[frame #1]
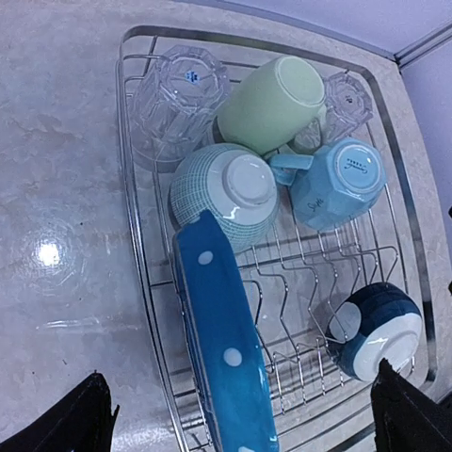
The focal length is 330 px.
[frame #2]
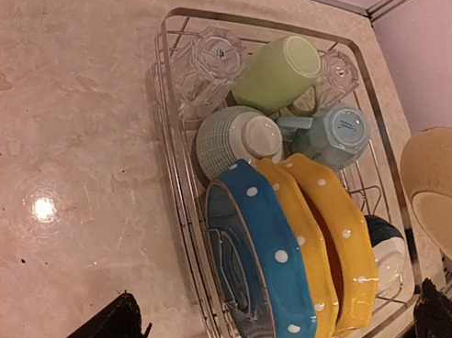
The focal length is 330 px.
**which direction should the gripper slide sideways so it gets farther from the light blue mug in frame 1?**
Left

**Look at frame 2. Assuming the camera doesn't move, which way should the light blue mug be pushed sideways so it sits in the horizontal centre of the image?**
Left

